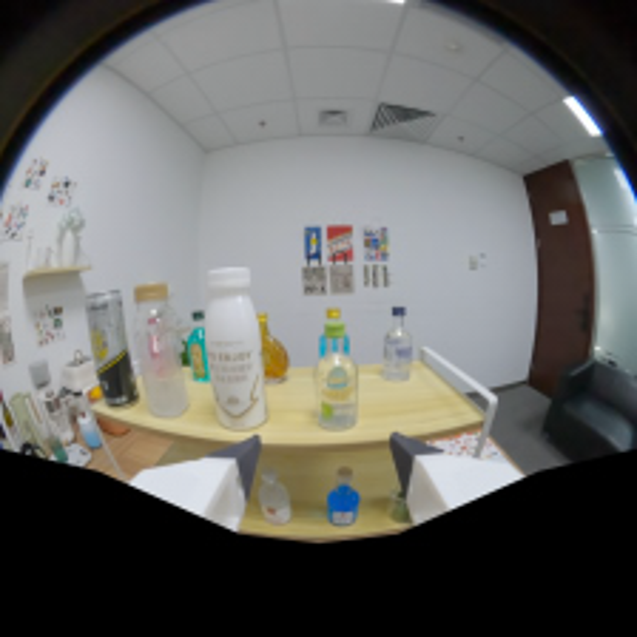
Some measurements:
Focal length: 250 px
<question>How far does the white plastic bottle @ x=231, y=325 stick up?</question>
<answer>About 0.144m.</answer>
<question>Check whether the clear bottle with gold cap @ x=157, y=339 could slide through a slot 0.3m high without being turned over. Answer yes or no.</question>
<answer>Yes.</answer>
